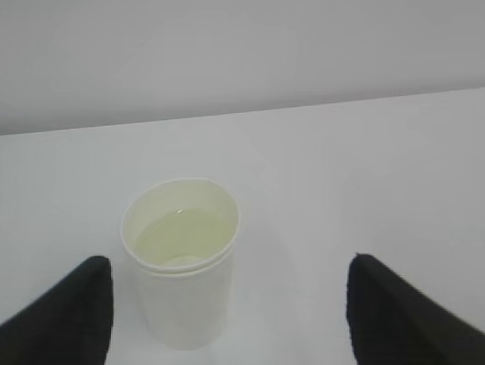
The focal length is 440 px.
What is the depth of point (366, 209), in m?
0.384
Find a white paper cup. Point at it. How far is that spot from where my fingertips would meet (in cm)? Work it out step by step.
Where the fingertips would meet: pixel (230, 287), depth: about 12.0 cm
White paper cup: pixel (183, 297), depth: about 23.4 cm
Ahead = object depth - fingertip depth = 23.4 - 12.0 = 11.4 cm
Right of the fingertips: about -2.3 cm
Down from the fingertips: about 3.5 cm
Straight-line distance = sqrt(ahead^2 + right^2 + down^2) = sqrt(11.4^2 + (-2.3)^2 + 3.5^2) = 12.1 cm
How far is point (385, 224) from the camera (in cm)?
36.7
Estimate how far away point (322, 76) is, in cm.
55.7
